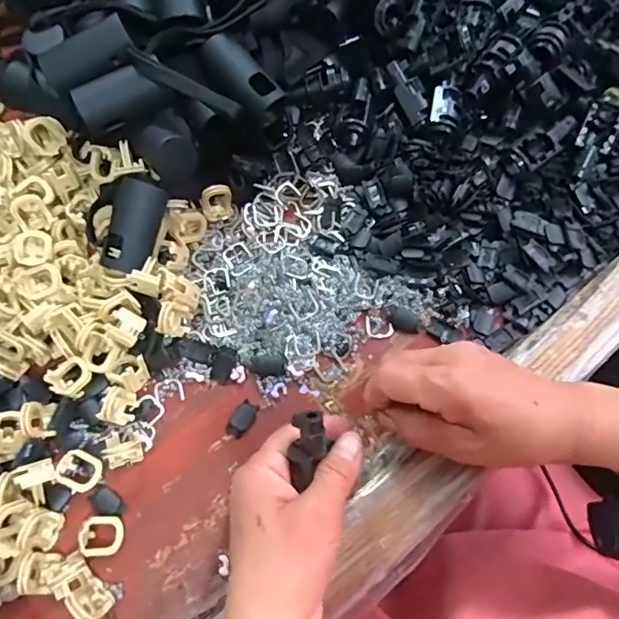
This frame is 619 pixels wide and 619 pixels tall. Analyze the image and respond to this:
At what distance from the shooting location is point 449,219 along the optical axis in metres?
0.367

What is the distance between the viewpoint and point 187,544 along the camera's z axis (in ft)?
1.016

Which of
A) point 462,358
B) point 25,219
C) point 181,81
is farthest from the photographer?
point 25,219

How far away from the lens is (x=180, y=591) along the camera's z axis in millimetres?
300

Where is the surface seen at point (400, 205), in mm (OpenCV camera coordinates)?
(69, -78, 378)

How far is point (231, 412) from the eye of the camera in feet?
1.103

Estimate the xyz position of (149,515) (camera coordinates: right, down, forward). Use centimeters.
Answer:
(-10.0, 12.9, 31.4)

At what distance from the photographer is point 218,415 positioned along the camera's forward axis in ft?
1.101

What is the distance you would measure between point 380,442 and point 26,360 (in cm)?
24.3

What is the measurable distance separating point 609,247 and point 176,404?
32.8 centimetres

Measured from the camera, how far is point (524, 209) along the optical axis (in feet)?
1.218

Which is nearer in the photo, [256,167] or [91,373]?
[91,373]

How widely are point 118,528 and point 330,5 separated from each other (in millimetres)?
385

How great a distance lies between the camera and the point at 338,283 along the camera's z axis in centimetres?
35.5

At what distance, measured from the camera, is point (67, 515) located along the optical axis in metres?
0.311

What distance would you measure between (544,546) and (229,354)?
0.268 m

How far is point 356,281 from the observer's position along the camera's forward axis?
1.165 ft

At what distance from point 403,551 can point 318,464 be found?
0.086m

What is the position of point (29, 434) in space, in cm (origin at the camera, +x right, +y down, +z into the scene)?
(-17.6, 7.9, 31.8)

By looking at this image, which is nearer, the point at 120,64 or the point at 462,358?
the point at 462,358

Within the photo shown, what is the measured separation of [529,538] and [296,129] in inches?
14.21

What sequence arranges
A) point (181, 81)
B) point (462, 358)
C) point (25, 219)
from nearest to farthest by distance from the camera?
1. point (462, 358)
2. point (181, 81)
3. point (25, 219)
